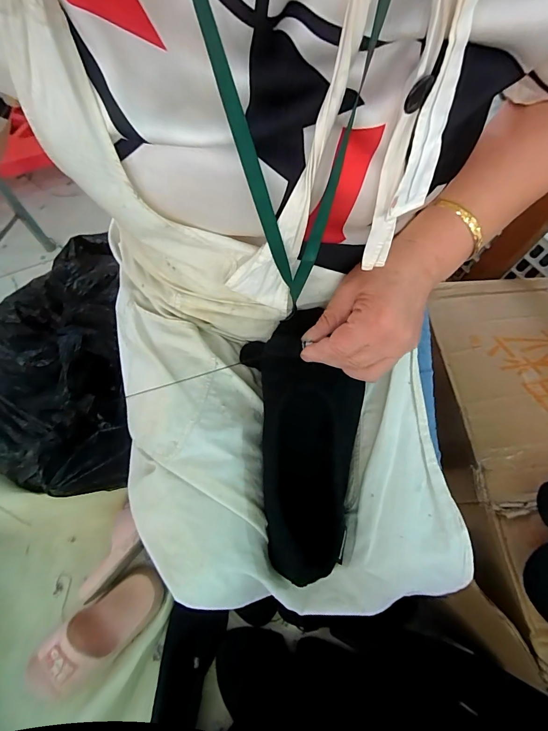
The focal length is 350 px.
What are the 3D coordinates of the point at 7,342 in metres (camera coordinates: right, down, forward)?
(-0.508, -0.043, 0.669)

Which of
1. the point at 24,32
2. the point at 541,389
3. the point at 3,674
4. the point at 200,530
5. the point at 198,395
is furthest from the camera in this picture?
the point at 3,674

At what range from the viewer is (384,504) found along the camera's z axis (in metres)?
0.319

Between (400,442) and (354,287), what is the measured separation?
0.156 m

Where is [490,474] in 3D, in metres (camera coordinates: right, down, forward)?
(0.304, 0.153, 0.494)

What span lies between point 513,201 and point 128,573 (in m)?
0.797

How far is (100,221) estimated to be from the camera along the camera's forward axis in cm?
118.9

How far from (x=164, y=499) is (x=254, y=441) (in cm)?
9.8

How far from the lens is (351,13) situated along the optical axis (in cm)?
13.9

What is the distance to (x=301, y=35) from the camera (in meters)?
0.161

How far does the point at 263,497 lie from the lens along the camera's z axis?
13.46 inches

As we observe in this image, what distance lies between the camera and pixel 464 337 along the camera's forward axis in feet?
1.880

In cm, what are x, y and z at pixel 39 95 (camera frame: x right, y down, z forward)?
(-11.8, -13.6, 17.7)

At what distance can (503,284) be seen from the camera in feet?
1.996

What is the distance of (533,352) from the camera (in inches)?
21.10

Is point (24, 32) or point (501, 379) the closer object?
point (24, 32)

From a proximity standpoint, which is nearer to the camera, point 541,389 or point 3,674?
point 541,389

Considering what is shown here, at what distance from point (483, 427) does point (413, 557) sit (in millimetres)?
289

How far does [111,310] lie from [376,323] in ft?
1.957

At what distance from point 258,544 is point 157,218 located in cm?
27.9

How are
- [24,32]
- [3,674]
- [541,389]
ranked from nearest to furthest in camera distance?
[24,32] → [541,389] → [3,674]

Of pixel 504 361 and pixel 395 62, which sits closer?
pixel 395 62

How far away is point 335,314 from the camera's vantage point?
30.1 cm
